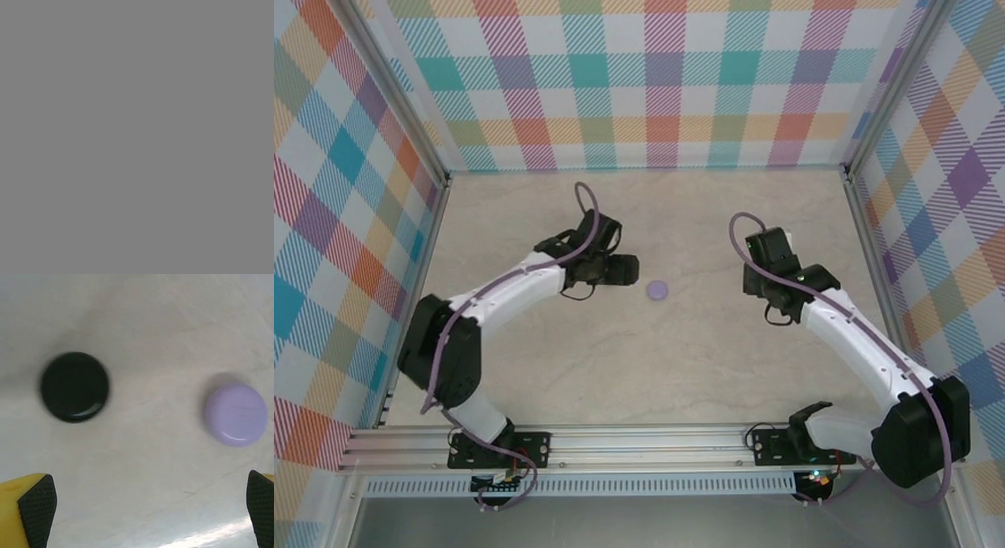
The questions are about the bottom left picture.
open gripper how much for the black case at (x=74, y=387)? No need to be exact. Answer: 5 centimetres
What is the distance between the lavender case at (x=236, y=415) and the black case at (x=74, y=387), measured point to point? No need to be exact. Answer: 12 centimetres
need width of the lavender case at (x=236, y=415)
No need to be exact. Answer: 5 centimetres
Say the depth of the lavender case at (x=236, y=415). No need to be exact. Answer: 21 centimetres
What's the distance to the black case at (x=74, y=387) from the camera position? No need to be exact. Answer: 18 centimetres
